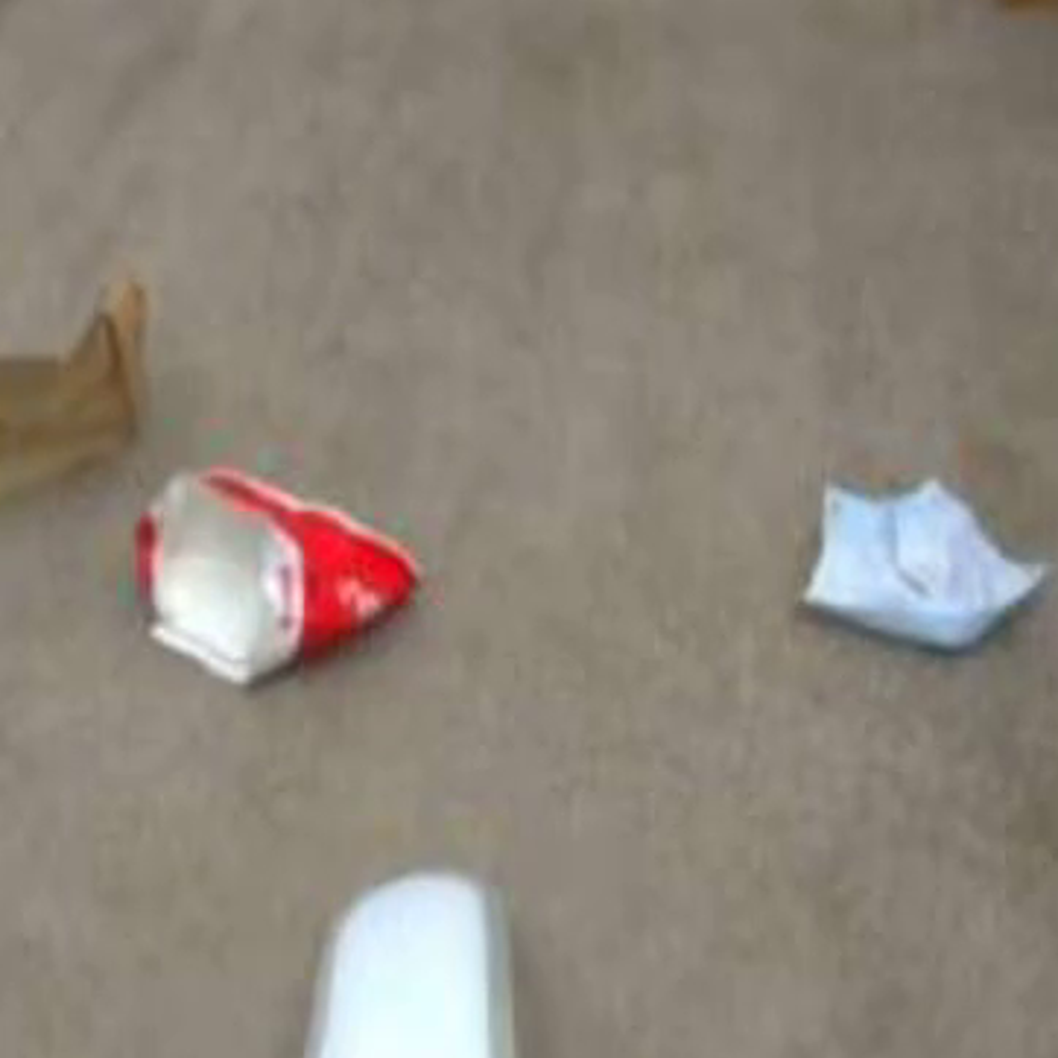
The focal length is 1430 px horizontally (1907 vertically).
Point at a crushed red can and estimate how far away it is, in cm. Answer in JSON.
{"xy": [264, 577], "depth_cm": 78.1}
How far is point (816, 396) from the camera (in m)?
0.960
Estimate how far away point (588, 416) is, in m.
0.946
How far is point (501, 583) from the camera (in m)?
0.838
